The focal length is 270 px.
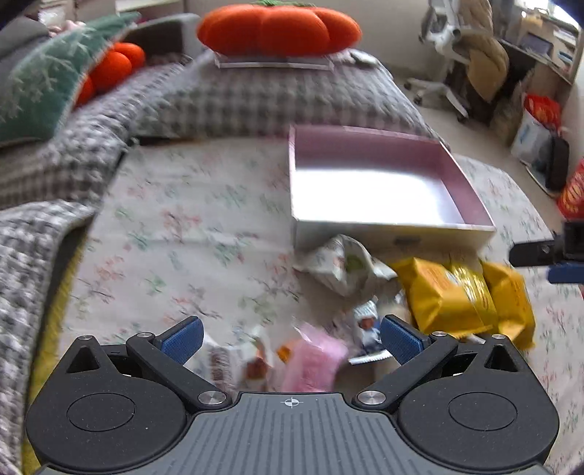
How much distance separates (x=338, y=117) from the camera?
0.414 meters

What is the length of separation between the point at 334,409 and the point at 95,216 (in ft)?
1.239

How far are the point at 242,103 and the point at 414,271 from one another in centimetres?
36.9

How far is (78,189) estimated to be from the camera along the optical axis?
29.6 centimetres

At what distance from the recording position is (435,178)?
1.283 ft

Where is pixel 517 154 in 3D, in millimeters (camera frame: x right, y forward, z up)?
(1447, 1226, 634)

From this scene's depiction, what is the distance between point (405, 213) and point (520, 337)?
0.216 metres

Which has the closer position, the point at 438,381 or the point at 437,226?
the point at 438,381

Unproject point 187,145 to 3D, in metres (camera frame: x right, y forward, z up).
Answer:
(-0.175, 0.403, 0.177)

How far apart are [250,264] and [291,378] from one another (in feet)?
0.431

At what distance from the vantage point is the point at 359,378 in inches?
8.54

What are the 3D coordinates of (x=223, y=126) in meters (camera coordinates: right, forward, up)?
(-0.117, 0.414, 0.212)

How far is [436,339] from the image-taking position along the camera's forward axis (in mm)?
88

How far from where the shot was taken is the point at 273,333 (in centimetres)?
24.0

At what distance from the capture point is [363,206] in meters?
0.339

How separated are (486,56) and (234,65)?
1.606 meters

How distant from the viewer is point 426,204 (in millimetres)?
351

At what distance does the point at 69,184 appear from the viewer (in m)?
0.291

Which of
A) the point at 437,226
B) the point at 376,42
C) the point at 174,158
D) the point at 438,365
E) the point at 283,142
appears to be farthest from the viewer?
the point at 376,42

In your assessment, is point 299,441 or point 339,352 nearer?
point 299,441

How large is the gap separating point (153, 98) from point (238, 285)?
1.292 feet

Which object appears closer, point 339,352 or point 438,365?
point 438,365

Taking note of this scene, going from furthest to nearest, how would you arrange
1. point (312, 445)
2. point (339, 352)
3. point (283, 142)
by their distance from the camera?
point (283, 142), point (339, 352), point (312, 445)
